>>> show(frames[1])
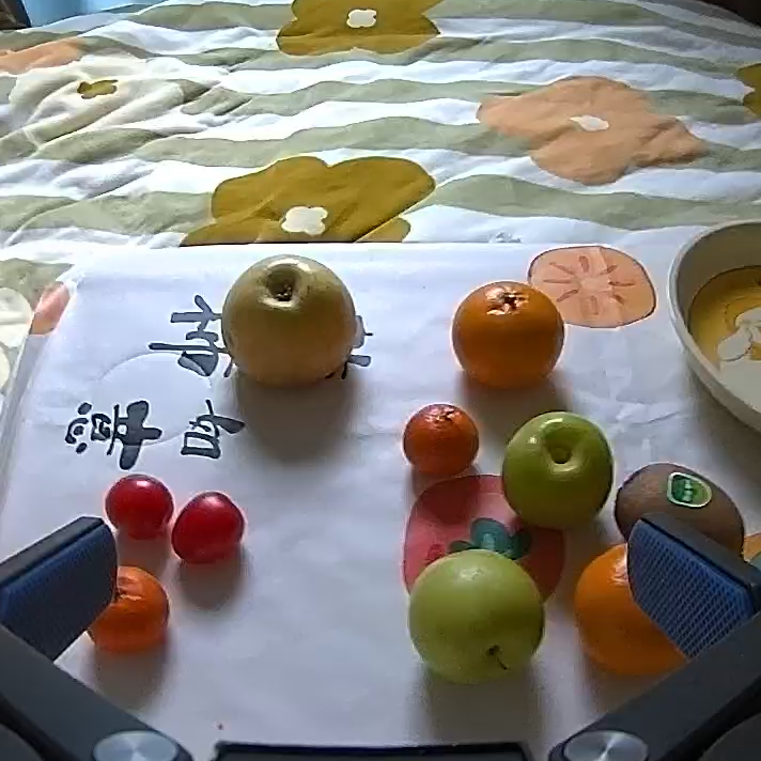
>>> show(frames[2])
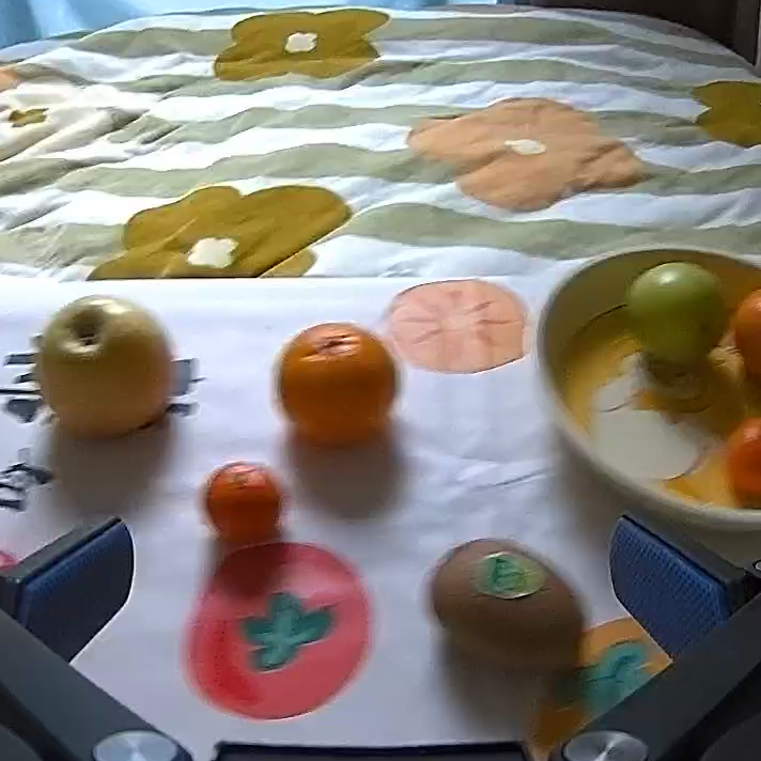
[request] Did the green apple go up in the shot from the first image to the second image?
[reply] Yes
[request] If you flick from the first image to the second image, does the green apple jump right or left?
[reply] Right
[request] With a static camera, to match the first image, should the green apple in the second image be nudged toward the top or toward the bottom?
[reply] Toward the bottom
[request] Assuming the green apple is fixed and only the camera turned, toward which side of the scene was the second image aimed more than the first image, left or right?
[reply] Left
